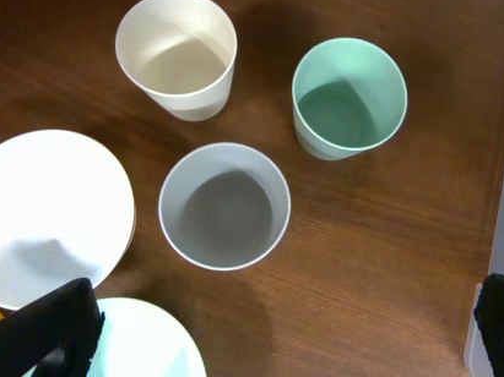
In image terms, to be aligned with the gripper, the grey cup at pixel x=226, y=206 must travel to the right.
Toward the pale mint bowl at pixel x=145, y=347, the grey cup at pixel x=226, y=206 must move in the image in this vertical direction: down.
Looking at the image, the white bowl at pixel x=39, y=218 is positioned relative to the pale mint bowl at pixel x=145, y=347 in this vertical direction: up.
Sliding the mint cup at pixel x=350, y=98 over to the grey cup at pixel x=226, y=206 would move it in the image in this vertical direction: down.
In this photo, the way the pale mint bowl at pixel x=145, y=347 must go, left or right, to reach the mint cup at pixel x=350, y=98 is right.
